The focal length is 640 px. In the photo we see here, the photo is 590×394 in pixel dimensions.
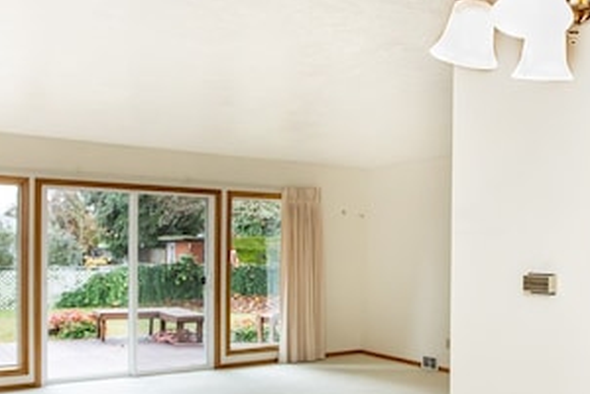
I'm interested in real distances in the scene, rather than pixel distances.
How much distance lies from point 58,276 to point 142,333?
1011 mm

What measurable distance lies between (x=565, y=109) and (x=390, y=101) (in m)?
2.20

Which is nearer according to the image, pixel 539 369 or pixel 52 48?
pixel 539 369

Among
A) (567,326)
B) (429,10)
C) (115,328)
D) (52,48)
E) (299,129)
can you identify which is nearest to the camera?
(567,326)

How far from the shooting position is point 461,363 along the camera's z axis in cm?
290

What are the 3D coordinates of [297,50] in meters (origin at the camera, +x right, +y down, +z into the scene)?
(0.03, -0.77, 3.56)

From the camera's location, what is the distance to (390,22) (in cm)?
306

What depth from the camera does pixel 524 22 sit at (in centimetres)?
131

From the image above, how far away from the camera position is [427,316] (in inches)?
277

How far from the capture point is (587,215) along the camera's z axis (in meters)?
2.35

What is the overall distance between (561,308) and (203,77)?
8.75ft

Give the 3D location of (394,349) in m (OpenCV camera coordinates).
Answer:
(1.20, 1.84, 7.55)

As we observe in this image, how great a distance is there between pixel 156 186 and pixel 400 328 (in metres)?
3.16

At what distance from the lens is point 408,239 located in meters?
7.43

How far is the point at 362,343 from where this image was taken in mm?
8103

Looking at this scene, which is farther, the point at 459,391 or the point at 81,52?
the point at 81,52

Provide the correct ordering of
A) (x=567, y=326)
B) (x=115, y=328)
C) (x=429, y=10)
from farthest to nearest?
(x=115, y=328), (x=429, y=10), (x=567, y=326)

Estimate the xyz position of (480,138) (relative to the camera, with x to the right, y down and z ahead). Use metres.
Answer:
(0.85, -0.26, 2.89)

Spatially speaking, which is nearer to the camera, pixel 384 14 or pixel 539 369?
pixel 539 369

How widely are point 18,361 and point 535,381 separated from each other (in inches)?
210

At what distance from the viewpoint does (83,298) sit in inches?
265

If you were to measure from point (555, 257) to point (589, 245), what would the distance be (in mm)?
164

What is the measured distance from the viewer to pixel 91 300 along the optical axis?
6.75 meters
